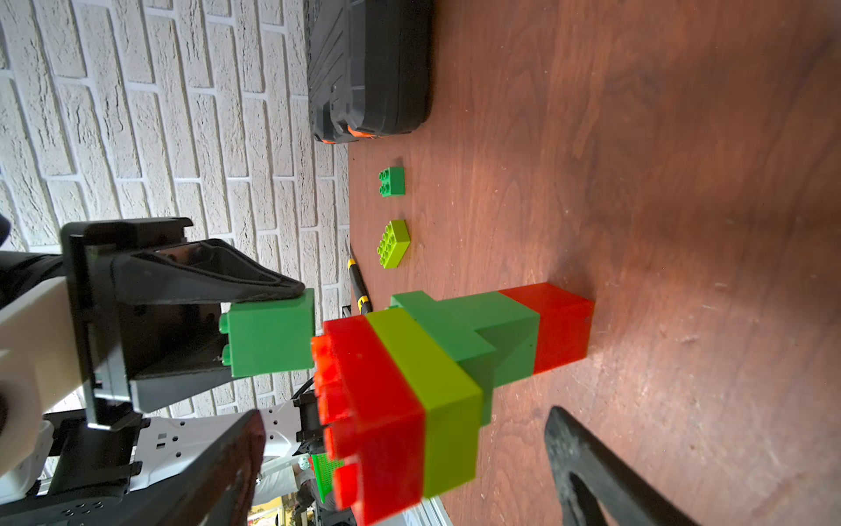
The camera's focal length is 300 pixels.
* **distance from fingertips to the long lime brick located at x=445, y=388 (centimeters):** 1.7
